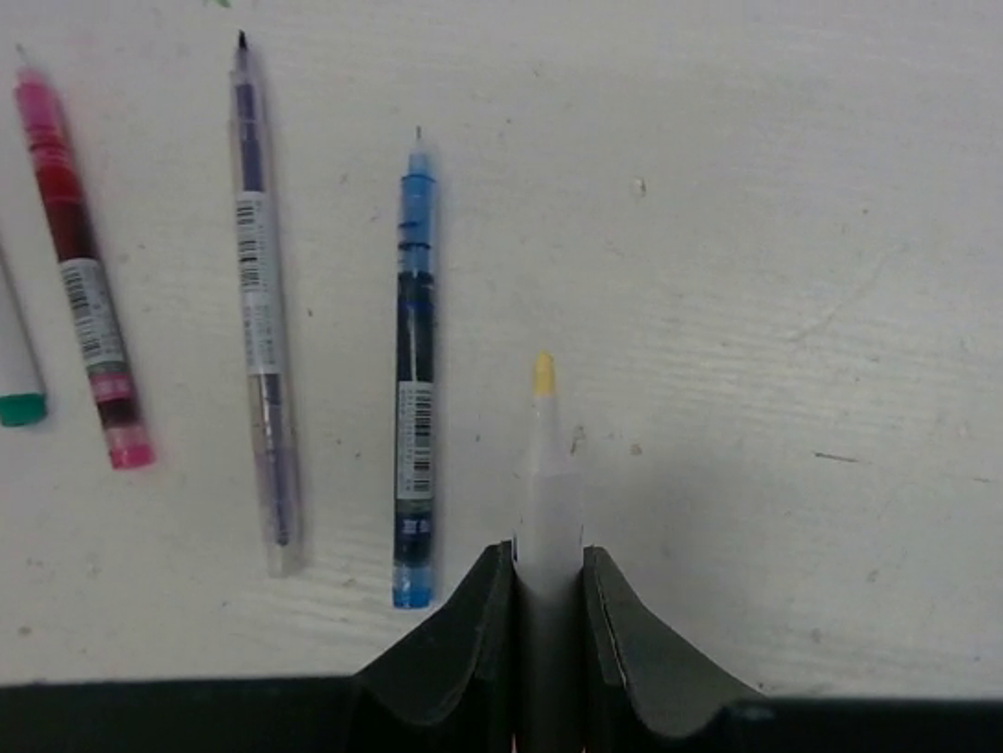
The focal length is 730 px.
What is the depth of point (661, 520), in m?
0.183
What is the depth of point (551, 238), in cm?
18.6
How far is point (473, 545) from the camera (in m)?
0.189
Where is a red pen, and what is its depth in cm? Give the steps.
Position in the image: (94, 323)
Edges: (23, 53), (134, 466)
Size in the image = sqrt((134 - 23)**2 + (466 - 53)**2) = 428 px
Actual size ~ 12.6 cm
Depth = focal length * actual size / size in the image = 730 * 12.6 / 428 = 21.5 cm
